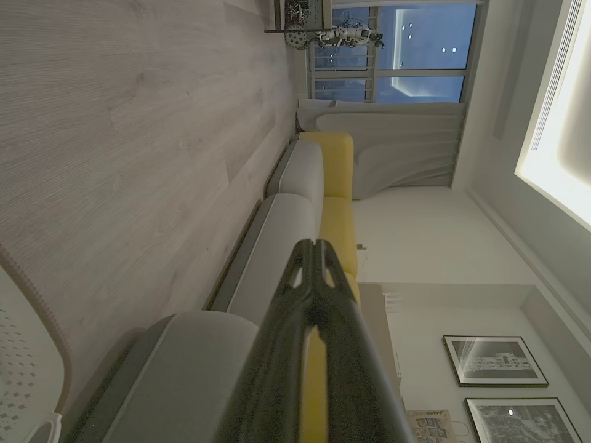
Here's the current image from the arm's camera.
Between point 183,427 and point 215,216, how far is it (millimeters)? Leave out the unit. 837
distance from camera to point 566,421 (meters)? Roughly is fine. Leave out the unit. 1.70
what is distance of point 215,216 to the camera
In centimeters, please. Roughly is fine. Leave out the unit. 126
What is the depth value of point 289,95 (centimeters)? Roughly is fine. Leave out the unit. 302
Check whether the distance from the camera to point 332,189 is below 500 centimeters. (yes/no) Yes.
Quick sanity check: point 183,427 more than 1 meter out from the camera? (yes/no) No.
